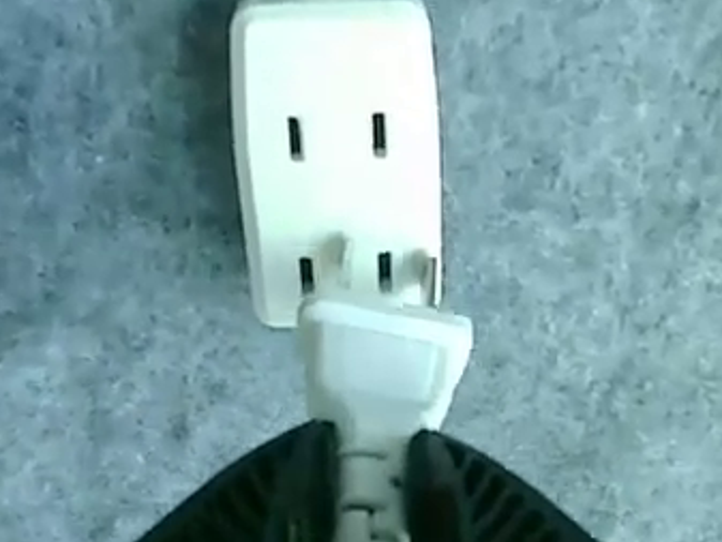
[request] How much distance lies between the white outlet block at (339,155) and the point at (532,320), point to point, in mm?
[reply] 50 millimeters
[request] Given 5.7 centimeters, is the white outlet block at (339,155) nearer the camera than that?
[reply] No
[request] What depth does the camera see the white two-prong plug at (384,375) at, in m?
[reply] 0.134 meters
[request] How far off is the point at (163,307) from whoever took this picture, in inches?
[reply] 6.7 inches
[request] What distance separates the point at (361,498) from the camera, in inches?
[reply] 5.0 inches
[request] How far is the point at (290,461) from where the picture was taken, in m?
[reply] 0.121 meters
